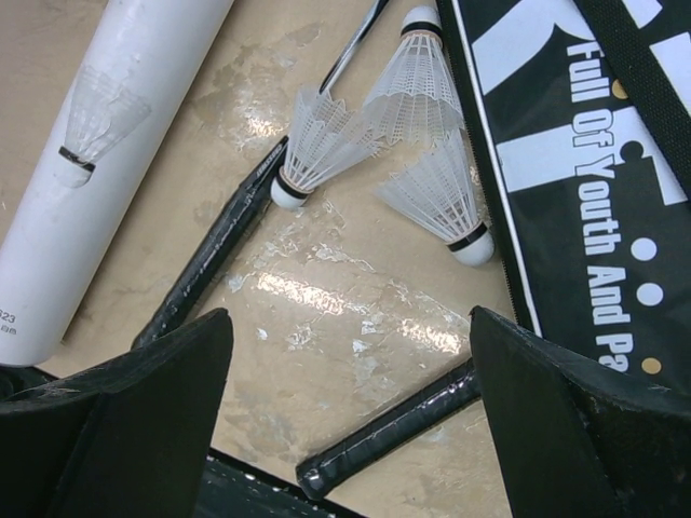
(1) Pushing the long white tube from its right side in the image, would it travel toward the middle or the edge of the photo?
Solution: the edge
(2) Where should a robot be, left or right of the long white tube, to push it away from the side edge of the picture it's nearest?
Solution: left
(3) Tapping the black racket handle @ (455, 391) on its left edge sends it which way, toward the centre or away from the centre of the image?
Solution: away from the centre
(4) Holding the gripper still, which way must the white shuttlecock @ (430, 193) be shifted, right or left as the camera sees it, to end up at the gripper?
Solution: left
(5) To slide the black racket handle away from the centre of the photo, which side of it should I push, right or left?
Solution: left
